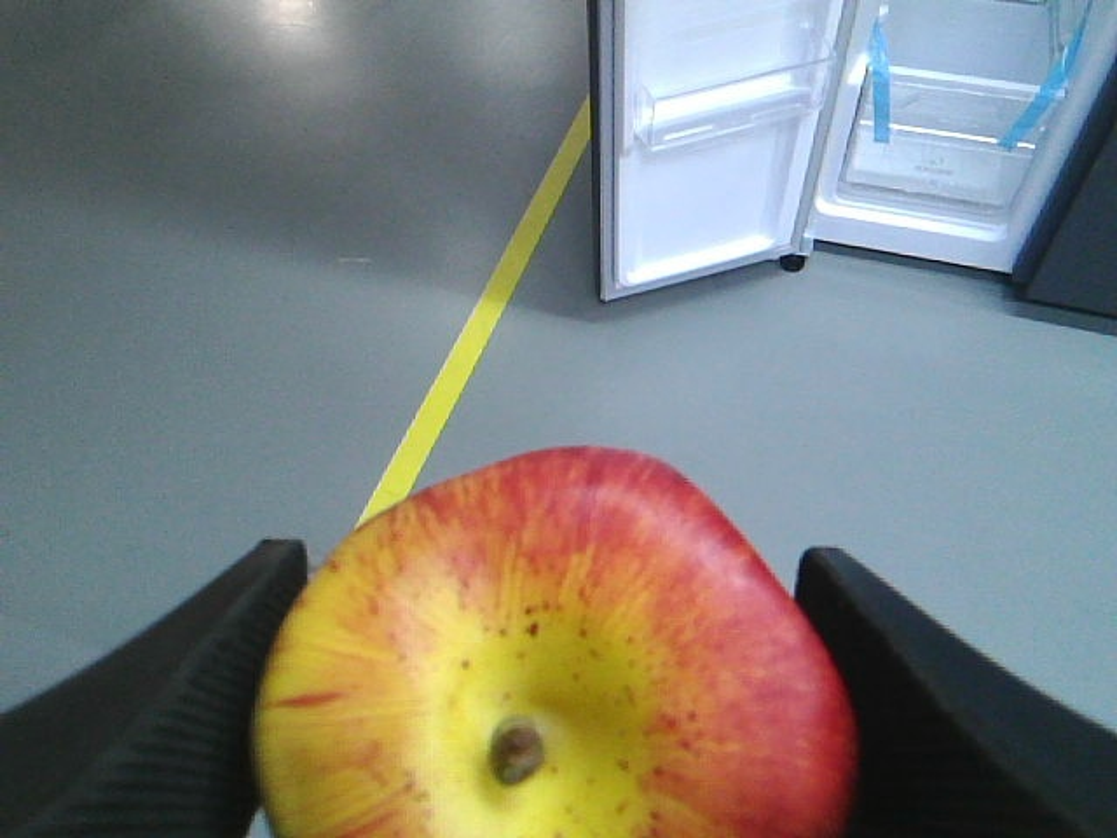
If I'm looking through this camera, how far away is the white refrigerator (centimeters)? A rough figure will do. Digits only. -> 127
